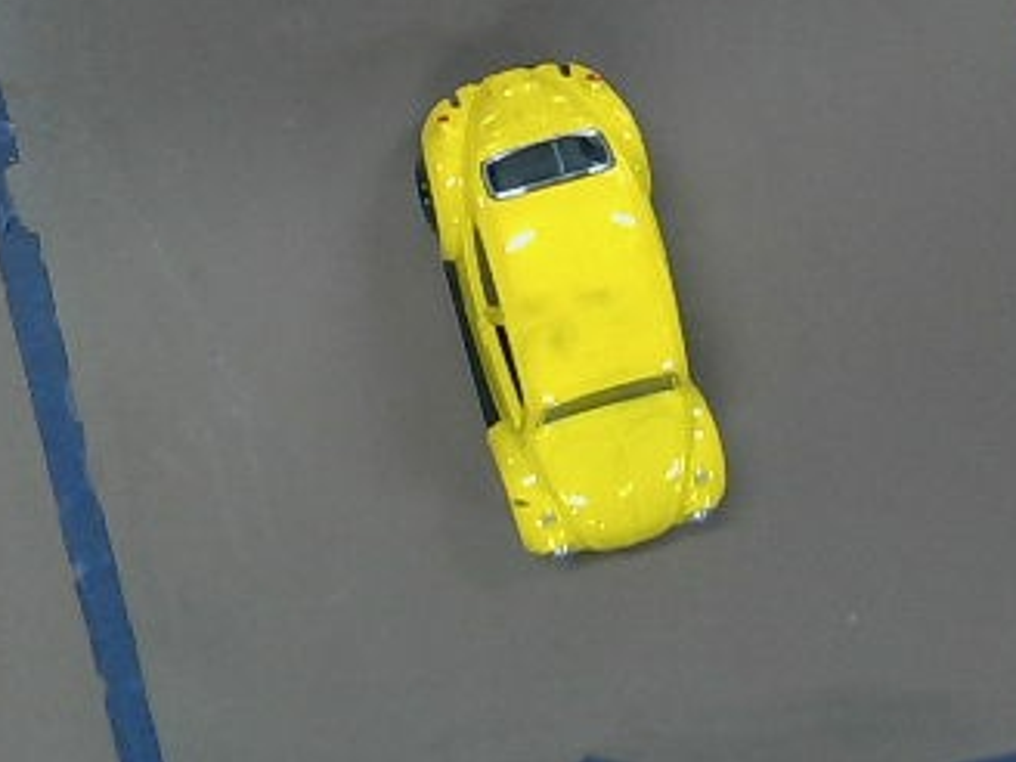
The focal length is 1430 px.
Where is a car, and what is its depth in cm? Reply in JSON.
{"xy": [531, 153], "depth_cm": 29.5}
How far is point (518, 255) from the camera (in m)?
0.292
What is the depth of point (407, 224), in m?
0.325
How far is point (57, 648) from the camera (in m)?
0.333
